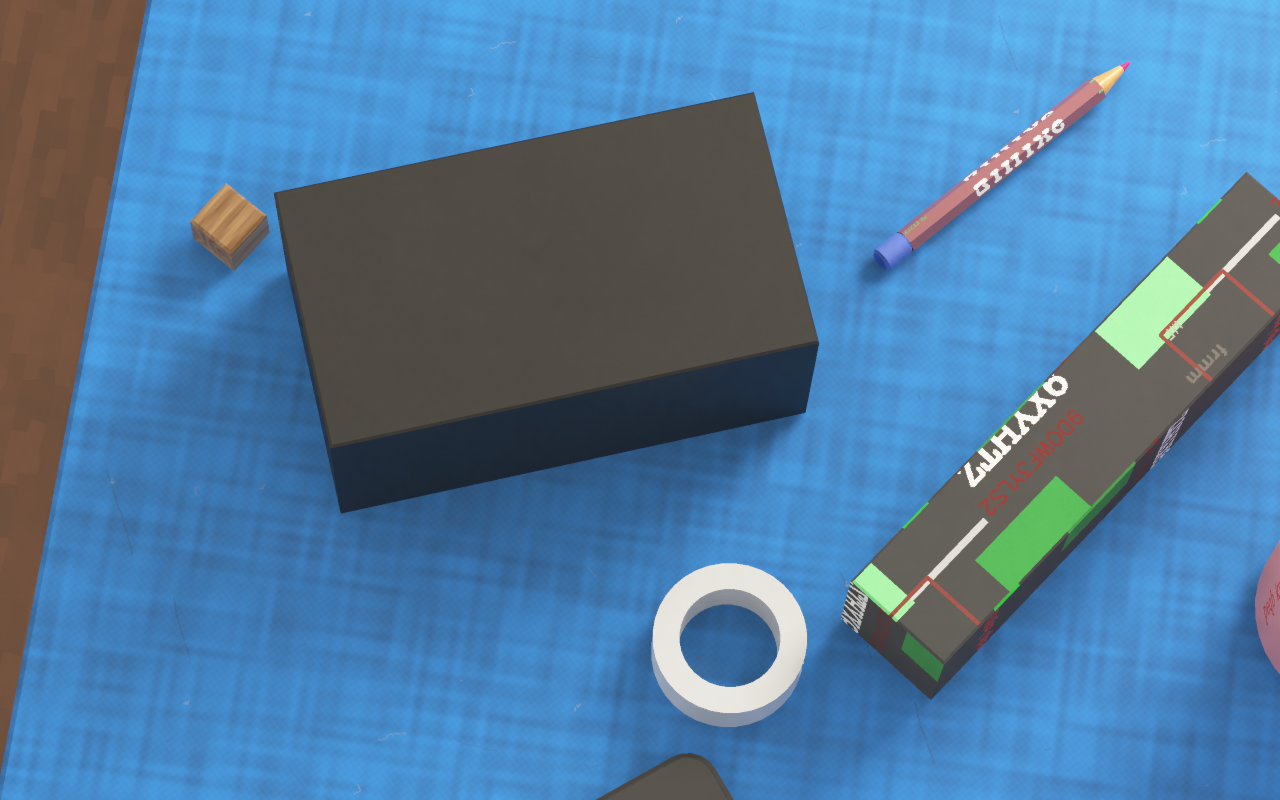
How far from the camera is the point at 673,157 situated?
1.326m

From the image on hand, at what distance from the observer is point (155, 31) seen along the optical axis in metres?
1.414

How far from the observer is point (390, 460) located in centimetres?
132.1

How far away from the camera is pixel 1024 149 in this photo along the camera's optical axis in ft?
4.590

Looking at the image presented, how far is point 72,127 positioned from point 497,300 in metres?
1.005

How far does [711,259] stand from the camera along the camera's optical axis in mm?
1316

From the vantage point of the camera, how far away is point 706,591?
1.339m

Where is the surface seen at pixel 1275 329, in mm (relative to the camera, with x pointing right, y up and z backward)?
(206, 23, -1370)

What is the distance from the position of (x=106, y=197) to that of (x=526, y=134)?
89.2cm

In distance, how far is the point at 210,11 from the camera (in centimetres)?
141.6

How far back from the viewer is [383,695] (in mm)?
1346

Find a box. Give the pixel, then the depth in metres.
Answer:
[1075, 445], 1.327 metres

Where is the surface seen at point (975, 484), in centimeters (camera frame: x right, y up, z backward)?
(10.5, -2.6, -132.2)

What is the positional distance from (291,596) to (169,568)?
0.132 feet

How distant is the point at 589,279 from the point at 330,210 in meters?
0.084

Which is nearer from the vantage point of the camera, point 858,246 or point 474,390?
point 474,390

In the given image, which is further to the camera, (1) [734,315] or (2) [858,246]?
(2) [858,246]
